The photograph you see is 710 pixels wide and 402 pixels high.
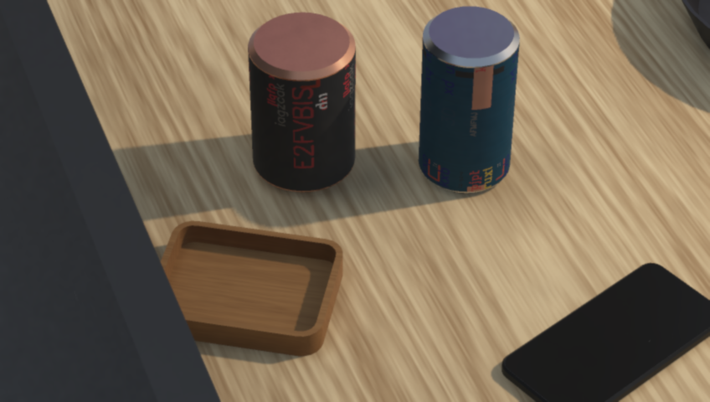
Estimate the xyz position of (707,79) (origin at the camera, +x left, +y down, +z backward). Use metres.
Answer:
(-0.268, -0.093, -1.468)

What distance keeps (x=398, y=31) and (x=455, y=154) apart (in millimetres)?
198

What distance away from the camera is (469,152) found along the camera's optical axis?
1.341m

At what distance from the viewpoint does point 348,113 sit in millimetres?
1342

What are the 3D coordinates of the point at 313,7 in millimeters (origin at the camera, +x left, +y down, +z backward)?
(33, -153, -1532)

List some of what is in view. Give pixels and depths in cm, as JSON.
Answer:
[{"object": "can", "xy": [467, 98], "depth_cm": 130.8}]

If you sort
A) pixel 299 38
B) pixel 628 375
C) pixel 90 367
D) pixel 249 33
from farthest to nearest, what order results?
1. pixel 249 33
2. pixel 299 38
3. pixel 628 375
4. pixel 90 367

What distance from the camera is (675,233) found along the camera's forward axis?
134.3 cm

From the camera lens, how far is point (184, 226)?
131.9 centimetres

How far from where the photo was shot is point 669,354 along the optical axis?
1247 millimetres

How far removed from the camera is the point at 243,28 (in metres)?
1.512

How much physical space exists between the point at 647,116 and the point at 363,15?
24.4cm

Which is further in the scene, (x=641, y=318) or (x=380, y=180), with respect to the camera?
(x=380, y=180)

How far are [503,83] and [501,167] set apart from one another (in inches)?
3.15

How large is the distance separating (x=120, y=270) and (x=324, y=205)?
0.669 m

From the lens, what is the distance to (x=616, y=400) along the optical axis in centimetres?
122.4

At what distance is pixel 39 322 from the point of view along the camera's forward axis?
976mm

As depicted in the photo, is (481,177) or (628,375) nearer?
(628,375)
